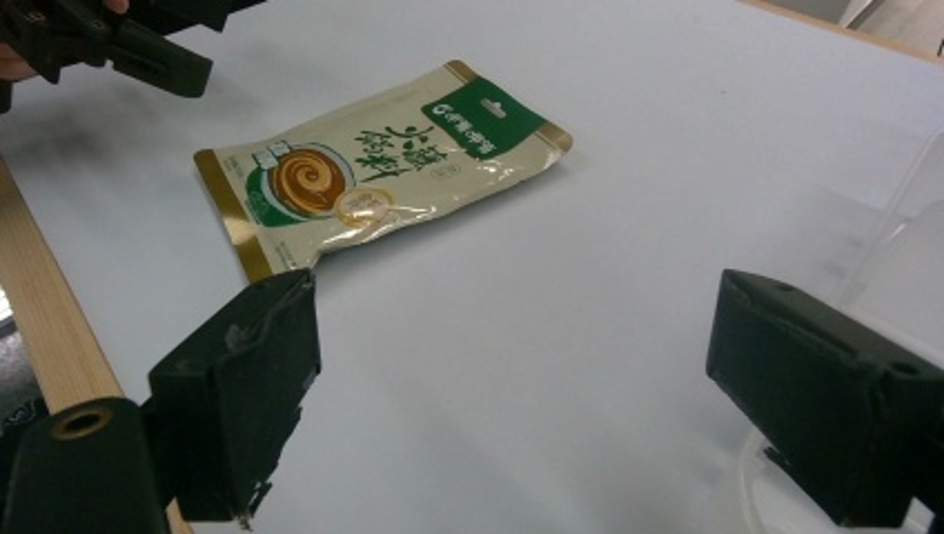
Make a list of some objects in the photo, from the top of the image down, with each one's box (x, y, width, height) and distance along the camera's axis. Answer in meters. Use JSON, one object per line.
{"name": "beige green food packet", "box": [194, 62, 378, 218], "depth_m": 0.288}
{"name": "clear plastic container", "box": [712, 134, 232, 400], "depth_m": 0.222}

